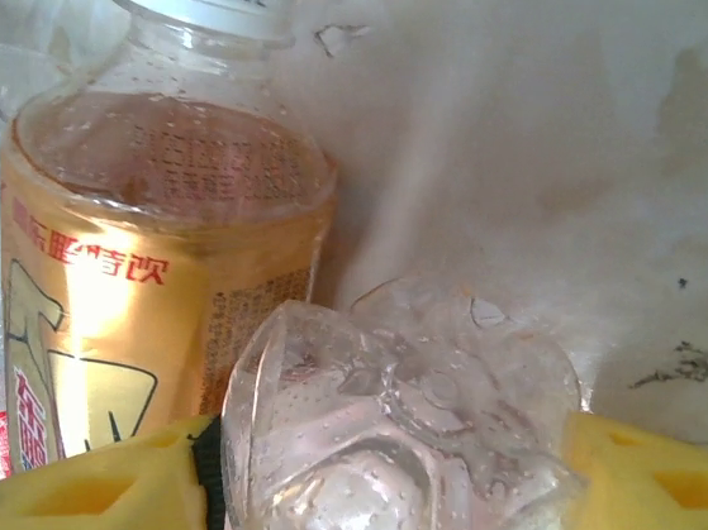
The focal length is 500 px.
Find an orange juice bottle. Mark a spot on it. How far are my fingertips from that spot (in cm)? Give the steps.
Where the fingertips would meet: at (395, 441), depth ≈ 9.3 cm
Orange juice bottle: at (167, 194), depth ≈ 8.5 cm
Forward = object depth - fingertip depth = 8.5 - 9.3 = -0.8 cm
Right of the fingertips ≈ -3.9 cm
Down from the fingertips ≈ -4.5 cm
Total distance = sqrt(forward^2 + right^2 + down^2) = sqrt((-0.8)^2 + (-3.9)^2 + (-4.5)^2) = 6.0 cm
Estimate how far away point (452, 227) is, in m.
0.109
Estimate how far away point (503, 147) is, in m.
0.097
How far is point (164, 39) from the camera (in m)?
0.086
